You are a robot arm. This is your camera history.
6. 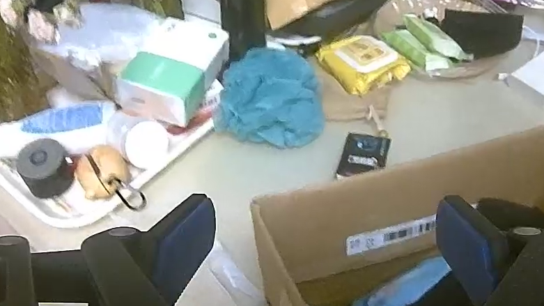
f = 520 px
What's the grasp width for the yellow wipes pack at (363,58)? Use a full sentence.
For the yellow wipes pack at (363,58), the width is 9.2 centimeters.
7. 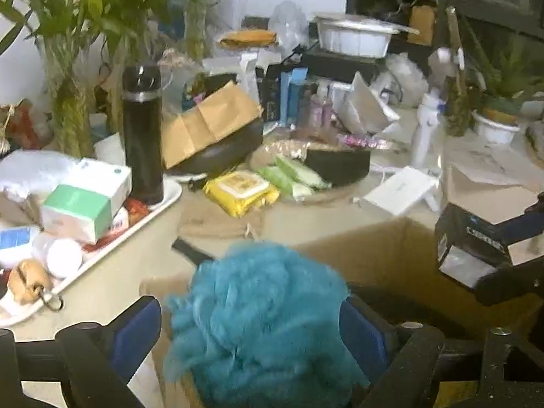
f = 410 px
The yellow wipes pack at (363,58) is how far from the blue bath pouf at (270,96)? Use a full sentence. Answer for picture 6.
The blue bath pouf at (270,96) and the yellow wipes pack at (363,58) sit about 18.1 centimeters from each other.
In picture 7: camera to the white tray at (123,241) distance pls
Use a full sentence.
The distance between the lens and the white tray at (123,241) is 59.4 centimeters.
